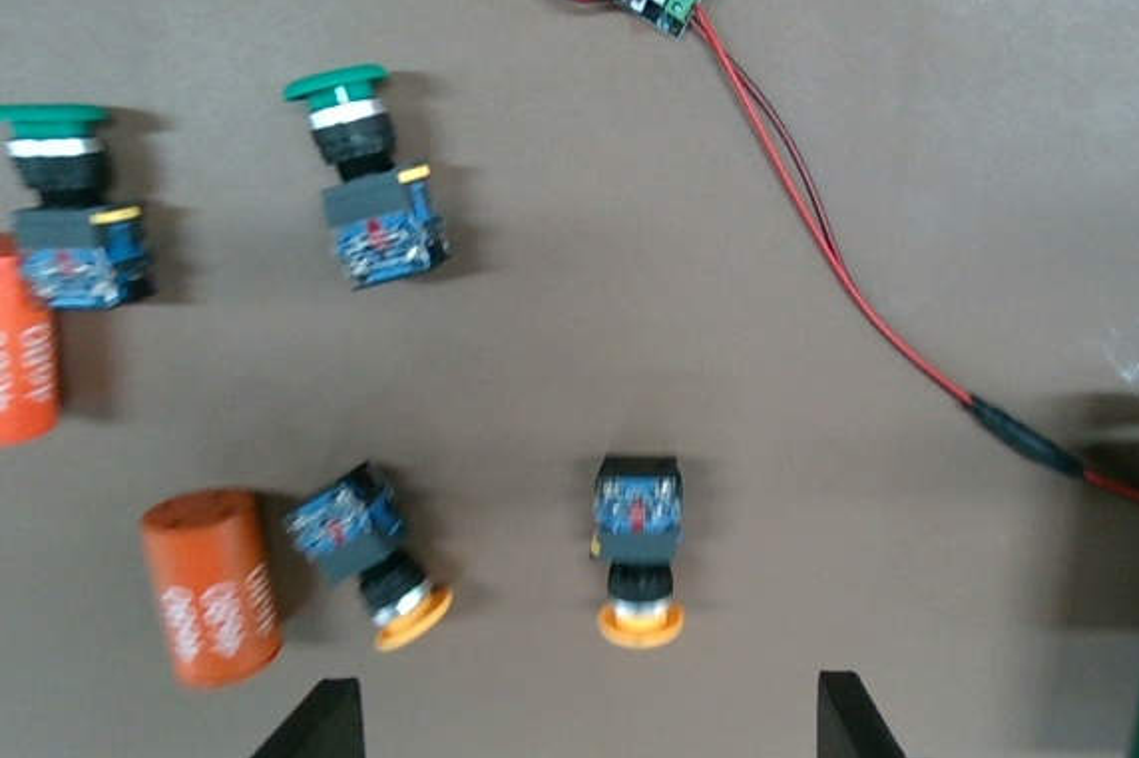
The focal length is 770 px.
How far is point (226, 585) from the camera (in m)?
0.34
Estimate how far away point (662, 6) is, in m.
0.28
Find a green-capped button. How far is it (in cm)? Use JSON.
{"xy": [347, 84], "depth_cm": 27.7}
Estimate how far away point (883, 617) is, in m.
0.36
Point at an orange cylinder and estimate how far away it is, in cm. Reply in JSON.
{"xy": [202, 536], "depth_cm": 32.7}
